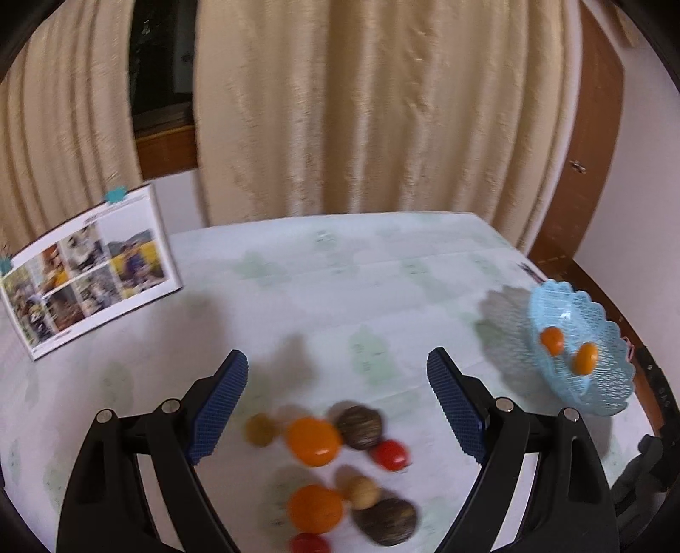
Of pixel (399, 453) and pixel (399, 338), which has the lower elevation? pixel (399, 338)
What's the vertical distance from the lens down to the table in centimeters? 22.2
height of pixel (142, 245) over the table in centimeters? 7.0
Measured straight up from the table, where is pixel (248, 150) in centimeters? 8.8
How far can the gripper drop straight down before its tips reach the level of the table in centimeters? 11.0
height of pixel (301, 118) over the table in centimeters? 16.6
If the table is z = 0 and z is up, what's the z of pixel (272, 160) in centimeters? 6.4
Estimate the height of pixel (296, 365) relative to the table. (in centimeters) 0.0
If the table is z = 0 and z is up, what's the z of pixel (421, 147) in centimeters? 11.0
